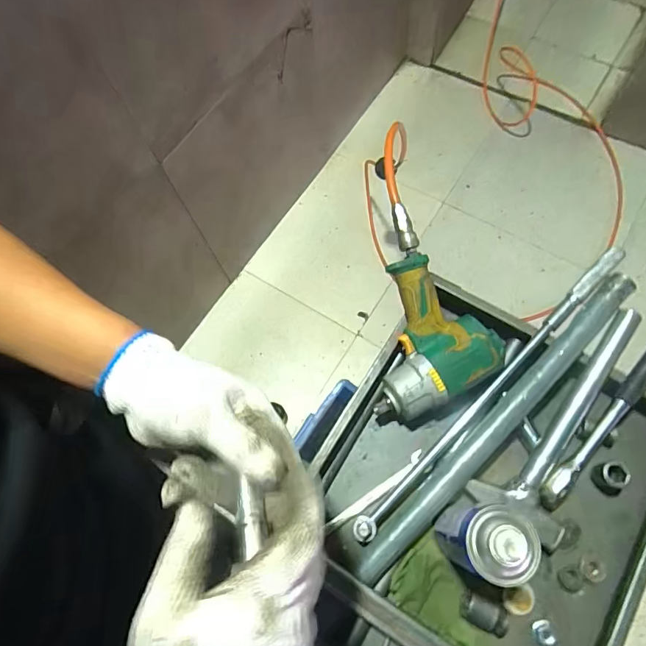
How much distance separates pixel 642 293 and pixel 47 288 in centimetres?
154.3

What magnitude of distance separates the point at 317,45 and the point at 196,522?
140.1 cm

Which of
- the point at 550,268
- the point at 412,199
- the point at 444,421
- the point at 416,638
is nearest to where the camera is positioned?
the point at 416,638

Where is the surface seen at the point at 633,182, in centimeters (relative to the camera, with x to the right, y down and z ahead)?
(103.3, -46.7, 144.6)

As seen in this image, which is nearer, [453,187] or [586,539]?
[586,539]

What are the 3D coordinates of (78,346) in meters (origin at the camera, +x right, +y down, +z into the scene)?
(-0.174, 0.017, 0.311)

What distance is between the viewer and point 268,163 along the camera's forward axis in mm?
1262

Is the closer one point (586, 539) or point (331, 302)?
point (586, 539)

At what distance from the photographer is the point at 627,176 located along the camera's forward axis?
1.44 m

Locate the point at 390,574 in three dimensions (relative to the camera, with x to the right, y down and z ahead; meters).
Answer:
(0.076, 0.284, 0.490)

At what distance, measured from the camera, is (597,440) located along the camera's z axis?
0.51m

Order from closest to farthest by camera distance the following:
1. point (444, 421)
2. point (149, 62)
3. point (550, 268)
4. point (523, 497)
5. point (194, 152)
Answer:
point (523, 497) → point (444, 421) → point (149, 62) → point (194, 152) → point (550, 268)

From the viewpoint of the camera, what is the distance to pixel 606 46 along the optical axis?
5.220ft

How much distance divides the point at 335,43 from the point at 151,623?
1.56 m

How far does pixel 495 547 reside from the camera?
0.36 meters

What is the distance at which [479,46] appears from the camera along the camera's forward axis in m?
1.68

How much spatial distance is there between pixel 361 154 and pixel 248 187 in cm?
58.3

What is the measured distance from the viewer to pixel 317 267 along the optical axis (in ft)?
4.89

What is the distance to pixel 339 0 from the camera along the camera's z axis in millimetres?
1303

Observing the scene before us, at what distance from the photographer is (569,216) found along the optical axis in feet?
4.62

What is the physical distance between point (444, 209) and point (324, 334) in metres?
0.62

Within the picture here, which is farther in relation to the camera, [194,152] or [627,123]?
[627,123]

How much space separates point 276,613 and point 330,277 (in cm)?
127.5
